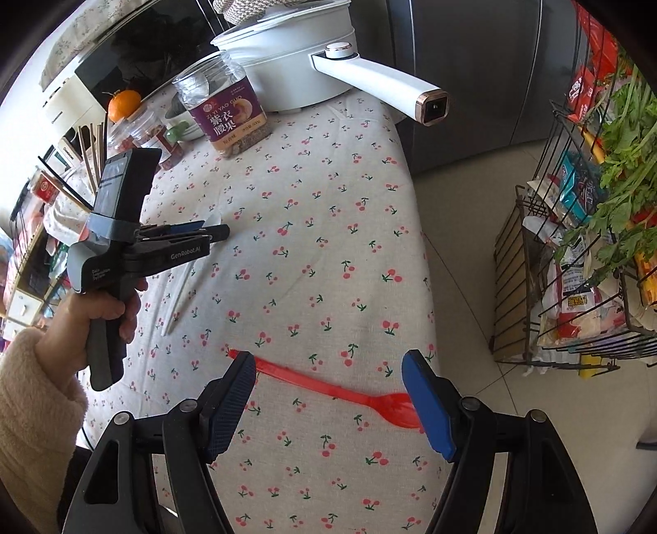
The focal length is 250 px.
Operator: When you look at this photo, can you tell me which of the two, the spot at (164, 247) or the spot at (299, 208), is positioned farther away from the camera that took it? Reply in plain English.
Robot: The spot at (299, 208) is further.
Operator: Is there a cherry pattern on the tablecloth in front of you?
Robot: Yes, there is.
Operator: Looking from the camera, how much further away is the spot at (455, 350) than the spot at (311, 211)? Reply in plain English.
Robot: Something like 203 millimeters.
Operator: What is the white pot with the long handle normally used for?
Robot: It is normally used for cooking food.
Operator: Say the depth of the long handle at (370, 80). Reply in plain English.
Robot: Somewhere near 194 millimeters.
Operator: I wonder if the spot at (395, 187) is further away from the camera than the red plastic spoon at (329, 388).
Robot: yes
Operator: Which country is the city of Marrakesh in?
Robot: Marrakesh is in Morocco.
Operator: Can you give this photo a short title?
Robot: Reaching for a Red Spoon
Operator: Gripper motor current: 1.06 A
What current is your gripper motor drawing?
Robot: My gripper motor is drawing 1.06 A.
